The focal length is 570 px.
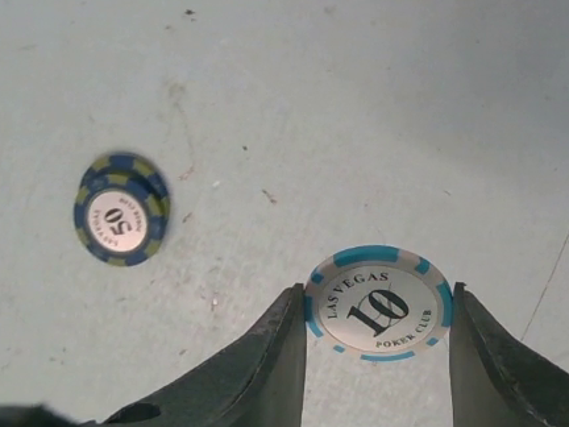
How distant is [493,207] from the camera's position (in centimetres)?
21.5

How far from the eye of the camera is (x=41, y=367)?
28.8 centimetres

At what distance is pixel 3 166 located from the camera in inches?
10.65

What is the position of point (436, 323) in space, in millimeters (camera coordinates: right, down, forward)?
(40, 29, 143)

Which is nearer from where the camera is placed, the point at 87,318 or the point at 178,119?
the point at 178,119

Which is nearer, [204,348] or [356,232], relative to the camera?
[356,232]

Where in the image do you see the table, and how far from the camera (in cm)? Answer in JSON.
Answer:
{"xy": [376, 120], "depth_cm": 22.2}

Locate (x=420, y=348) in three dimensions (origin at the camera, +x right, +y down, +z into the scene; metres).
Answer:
(0.037, 0.036, 0.148)

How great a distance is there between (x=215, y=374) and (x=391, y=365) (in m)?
0.164

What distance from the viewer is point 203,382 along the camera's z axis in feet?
0.291

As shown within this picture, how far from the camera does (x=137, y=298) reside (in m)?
0.267

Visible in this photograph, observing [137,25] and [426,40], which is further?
[137,25]

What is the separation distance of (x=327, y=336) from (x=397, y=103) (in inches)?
4.18

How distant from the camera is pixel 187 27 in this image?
0.771 feet

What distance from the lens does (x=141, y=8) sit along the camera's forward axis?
239 millimetres

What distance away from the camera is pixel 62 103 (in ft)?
0.841

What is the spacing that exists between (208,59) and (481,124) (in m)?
0.110

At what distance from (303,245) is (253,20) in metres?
0.091
